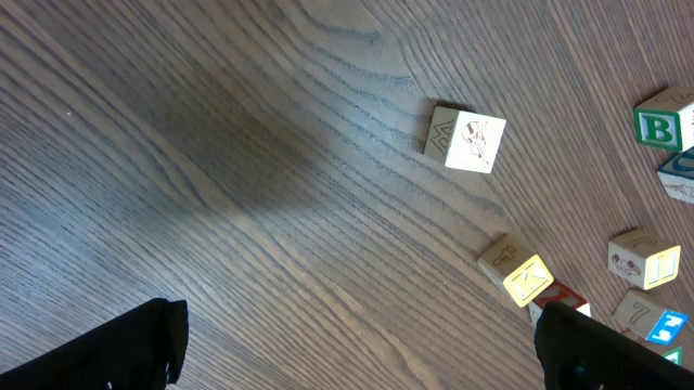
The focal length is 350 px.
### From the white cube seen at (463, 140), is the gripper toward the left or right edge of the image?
left

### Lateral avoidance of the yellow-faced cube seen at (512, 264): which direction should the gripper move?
left

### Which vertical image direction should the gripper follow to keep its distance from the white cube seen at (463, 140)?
down

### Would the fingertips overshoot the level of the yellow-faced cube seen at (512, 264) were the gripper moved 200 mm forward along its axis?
yes

